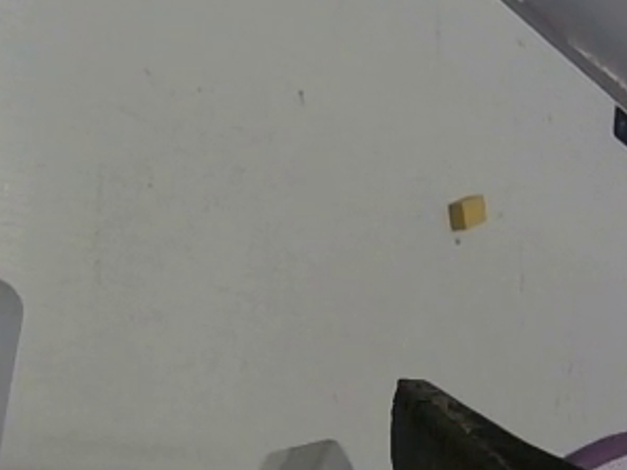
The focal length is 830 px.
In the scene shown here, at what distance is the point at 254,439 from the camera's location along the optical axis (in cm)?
50.1

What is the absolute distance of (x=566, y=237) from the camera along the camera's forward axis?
83.6 centimetres

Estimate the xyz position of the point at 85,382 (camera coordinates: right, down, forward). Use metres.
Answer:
(-0.117, 0.076, 0.410)

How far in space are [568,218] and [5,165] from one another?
60.0cm

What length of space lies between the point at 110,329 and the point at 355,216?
0.219 metres

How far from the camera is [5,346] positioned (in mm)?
376

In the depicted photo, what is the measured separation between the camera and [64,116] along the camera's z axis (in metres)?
0.410

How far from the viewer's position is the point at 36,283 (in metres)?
0.392

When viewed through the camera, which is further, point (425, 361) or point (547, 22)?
point (547, 22)

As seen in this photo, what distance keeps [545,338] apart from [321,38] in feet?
1.253

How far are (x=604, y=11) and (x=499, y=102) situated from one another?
0.539ft

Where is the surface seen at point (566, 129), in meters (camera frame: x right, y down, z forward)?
(0.237, -0.098, 0.842)

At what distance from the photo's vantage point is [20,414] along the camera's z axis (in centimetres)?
38.0

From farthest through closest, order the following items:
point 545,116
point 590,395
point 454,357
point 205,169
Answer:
point 590,395 > point 545,116 > point 454,357 > point 205,169

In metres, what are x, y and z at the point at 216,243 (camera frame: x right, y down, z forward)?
(-0.057, 0.005, 0.484)

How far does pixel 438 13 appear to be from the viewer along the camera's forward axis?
675 millimetres

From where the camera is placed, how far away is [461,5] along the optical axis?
0.701 m

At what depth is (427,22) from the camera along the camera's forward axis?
26.06 inches

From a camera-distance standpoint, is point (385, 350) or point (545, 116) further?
point (545, 116)

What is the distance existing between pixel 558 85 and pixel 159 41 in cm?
48.3

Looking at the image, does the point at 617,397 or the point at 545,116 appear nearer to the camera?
the point at 545,116

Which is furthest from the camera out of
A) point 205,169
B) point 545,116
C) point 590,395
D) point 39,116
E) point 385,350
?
point 590,395

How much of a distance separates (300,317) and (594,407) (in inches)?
18.04
